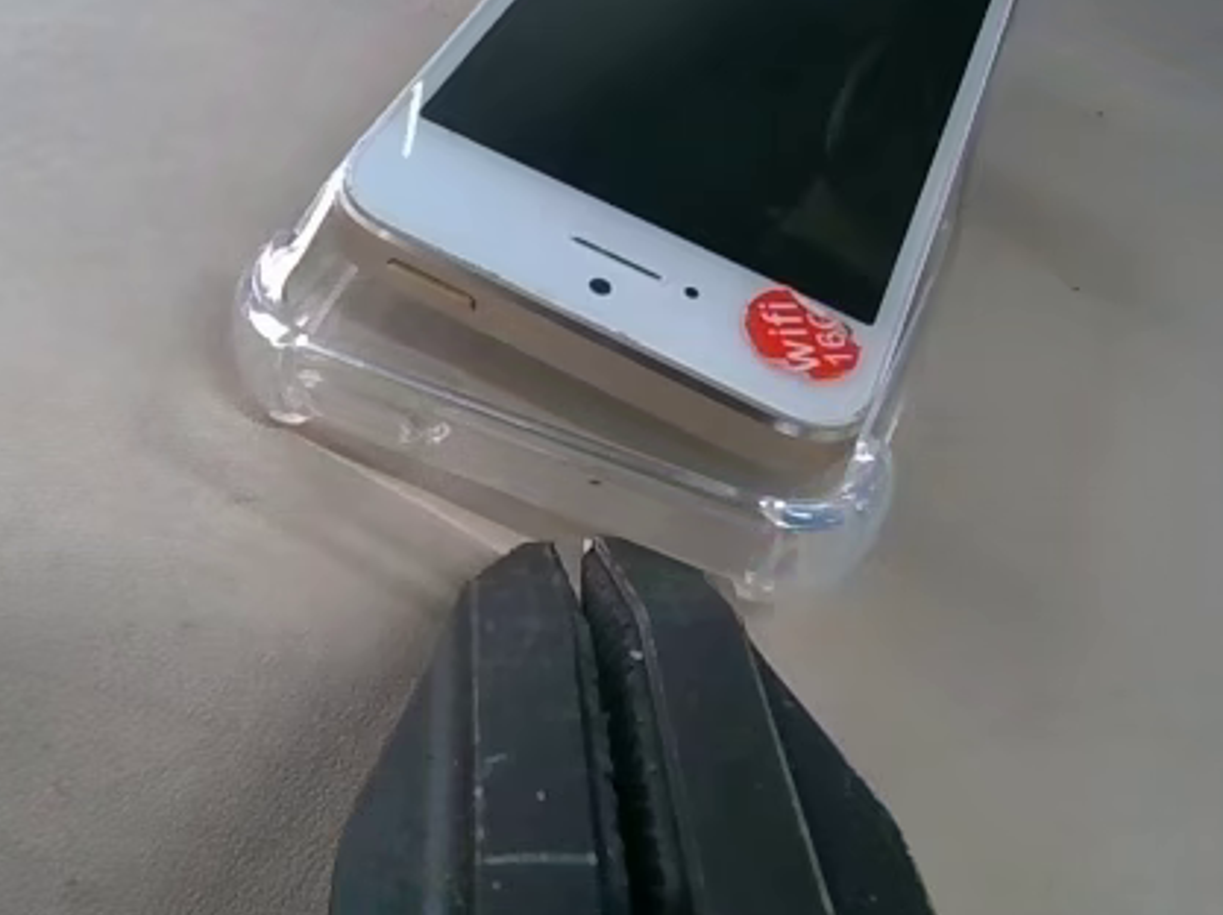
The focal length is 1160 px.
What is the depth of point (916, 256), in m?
0.124
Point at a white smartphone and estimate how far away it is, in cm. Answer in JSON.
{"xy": [676, 165], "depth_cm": 12.3}
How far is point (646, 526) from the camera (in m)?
0.112
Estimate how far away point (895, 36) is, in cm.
14.0
